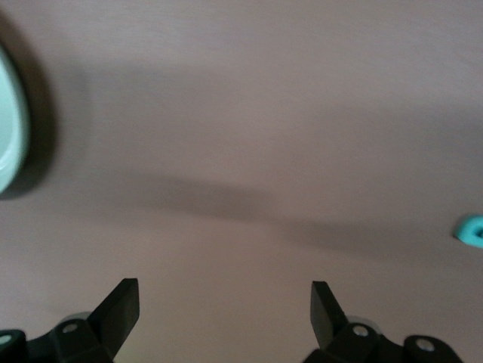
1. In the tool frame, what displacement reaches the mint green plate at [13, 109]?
174 millimeters left, 116 millimeters up, 79 millimeters forward.
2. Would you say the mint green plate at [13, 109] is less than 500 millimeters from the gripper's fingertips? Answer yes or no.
Yes.
